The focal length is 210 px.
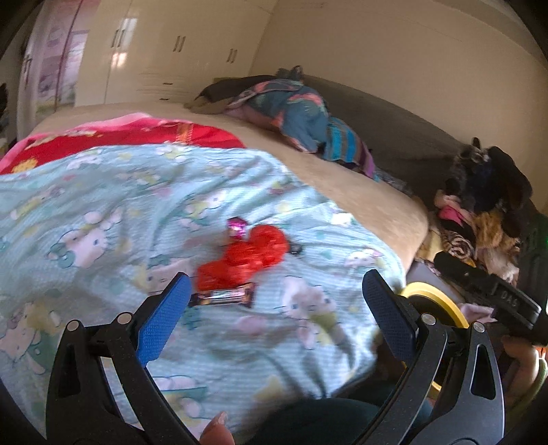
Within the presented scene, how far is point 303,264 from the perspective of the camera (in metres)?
0.324

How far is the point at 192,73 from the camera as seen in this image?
2102 mm

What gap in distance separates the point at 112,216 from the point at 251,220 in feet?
0.816

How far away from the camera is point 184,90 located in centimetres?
220.7

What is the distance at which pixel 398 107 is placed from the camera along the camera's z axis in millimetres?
1449

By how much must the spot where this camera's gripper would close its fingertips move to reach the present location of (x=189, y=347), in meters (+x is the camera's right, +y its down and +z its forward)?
(-0.076, 0.082, 0.023)

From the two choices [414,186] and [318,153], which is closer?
[318,153]

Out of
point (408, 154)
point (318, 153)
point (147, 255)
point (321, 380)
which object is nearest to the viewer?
point (321, 380)

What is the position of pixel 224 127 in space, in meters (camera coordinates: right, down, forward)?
(-0.283, -0.512, 1.099)

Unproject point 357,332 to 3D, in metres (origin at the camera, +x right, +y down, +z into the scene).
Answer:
(0.113, 0.155, 0.239)

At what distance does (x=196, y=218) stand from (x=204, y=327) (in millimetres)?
196

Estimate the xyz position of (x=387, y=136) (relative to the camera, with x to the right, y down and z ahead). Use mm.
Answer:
(913, -656, 1438)

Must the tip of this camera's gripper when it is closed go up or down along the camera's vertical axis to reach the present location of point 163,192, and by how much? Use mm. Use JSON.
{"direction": "up", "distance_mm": 78}

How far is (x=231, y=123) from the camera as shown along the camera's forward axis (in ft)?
4.175

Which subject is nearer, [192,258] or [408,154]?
[192,258]

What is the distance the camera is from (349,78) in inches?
68.39

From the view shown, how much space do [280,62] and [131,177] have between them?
109.30 inches

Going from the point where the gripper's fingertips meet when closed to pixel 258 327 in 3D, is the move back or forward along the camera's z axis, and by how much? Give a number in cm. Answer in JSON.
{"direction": "forward", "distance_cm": 8.2}

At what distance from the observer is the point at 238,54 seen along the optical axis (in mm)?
2316

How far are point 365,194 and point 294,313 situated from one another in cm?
75.4

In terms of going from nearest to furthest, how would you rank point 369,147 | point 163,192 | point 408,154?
1. point 163,192
2. point 408,154
3. point 369,147

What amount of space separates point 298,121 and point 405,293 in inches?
37.69

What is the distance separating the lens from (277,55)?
2257mm

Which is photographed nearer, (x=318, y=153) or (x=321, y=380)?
(x=321, y=380)

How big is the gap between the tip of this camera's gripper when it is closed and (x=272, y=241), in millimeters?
146

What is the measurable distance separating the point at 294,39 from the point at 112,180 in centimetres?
289.2

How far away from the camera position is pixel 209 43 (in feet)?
6.364
